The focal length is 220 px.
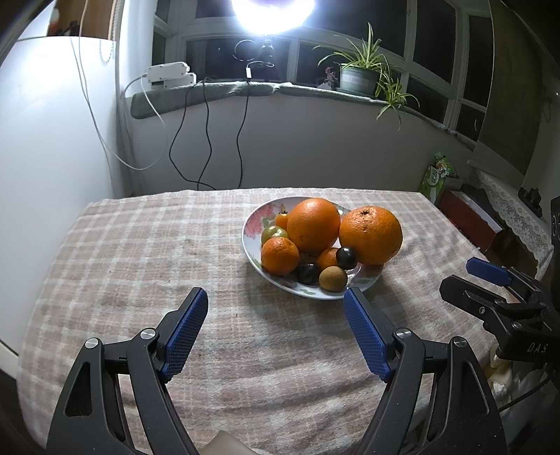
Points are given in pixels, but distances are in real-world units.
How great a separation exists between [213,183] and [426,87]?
6.108ft

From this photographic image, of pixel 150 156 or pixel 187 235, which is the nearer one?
pixel 187 235

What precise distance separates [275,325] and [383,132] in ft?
2.43

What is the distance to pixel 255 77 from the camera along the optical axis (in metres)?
0.55

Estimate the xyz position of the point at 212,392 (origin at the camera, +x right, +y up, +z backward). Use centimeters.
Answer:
(-5.3, -13.4, -13.8)

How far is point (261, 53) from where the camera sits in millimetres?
521

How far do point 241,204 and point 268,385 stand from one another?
0.28m

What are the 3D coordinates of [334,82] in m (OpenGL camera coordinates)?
(0.363, 0.932, -1.064)

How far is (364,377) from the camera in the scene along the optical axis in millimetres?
153

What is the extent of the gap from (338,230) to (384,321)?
170mm

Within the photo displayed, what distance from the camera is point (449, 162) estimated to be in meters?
0.76

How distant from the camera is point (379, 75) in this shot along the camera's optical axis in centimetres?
52.6

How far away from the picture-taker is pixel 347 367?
0.533 ft

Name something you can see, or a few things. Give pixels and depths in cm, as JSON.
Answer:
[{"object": "floral plate", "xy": [253, 224], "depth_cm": 27.3}]

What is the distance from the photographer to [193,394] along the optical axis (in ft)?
0.44

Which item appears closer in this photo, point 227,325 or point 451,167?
point 227,325

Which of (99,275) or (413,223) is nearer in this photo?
(99,275)

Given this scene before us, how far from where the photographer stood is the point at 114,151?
1.505 ft
